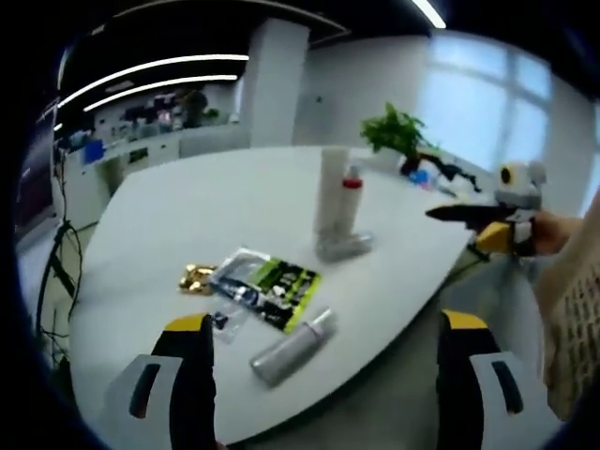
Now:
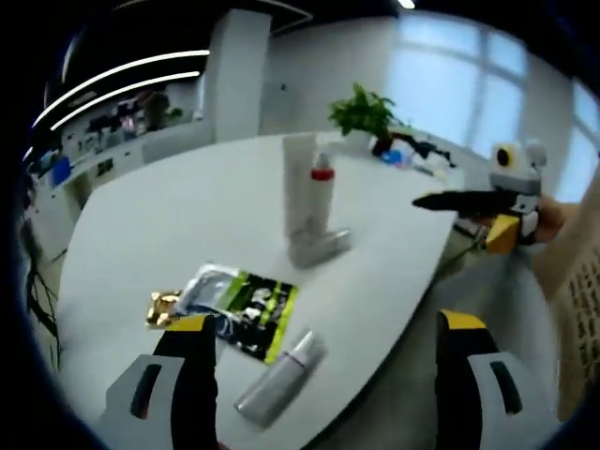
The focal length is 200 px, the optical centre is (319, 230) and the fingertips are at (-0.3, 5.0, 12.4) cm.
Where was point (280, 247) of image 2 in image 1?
[309, 241]
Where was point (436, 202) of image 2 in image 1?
[446, 213]
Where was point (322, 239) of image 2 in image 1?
[347, 239]
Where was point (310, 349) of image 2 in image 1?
[326, 324]
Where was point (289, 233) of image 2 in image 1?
[318, 231]
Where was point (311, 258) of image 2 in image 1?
[335, 254]
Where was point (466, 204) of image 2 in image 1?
[472, 217]
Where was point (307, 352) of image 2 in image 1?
[323, 326]
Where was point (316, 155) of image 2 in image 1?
[347, 167]
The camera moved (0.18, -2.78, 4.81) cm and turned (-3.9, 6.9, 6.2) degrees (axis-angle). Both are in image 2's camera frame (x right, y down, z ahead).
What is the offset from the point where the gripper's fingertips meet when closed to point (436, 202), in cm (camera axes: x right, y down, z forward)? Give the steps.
Same point in image 1: (446, 213)
Lens distortion: too large to triangulate
Depth ≈ 23.2 cm
Right of the camera ≈ 15.7 cm
Down from the camera ≈ -3.9 cm
Offset = (right, down, depth) - fingertips = (15.7, -3.9, 23.2) - (-0.3, 5.0, 12.4) = (16.0, -8.9, 10.8) cm
Would the fingertips close on that exact spot? no
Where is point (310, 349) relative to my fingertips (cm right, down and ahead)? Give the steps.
Same point in image 1: (326, 324)
Lens distortion: too large to triangulate
Depth ≈ 18.5 cm
Right of the camera ≈ -0.9 cm
Down from the camera ≈ 12.6 cm
Offset = (right, down, depth) - fingertips = (-0.9, 12.6, 18.5) - (-0.3, 5.0, 12.4) = (-0.6, 7.6, 6.1) cm
Would the fingertips close on that exact spot? no
